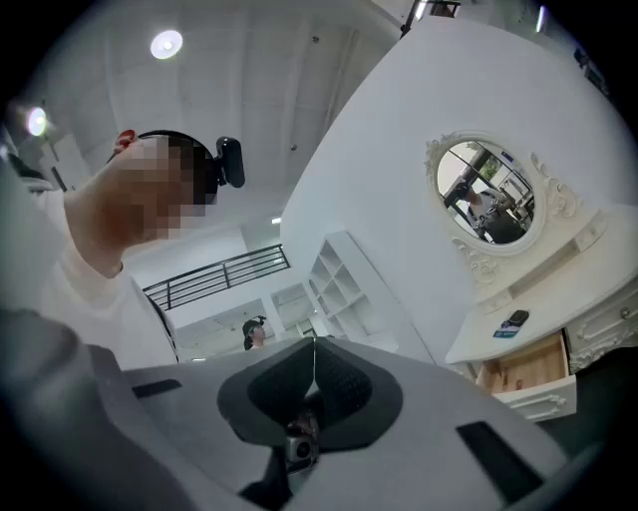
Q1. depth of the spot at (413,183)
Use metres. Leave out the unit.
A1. 0.80

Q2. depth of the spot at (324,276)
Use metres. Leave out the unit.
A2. 1.88

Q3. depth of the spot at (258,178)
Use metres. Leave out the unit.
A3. 3.92

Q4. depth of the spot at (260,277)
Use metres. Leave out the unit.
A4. 3.22

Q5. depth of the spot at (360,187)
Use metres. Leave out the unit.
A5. 1.20

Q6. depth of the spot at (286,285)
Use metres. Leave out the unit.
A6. 3.27

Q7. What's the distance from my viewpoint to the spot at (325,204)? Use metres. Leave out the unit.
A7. 1.72

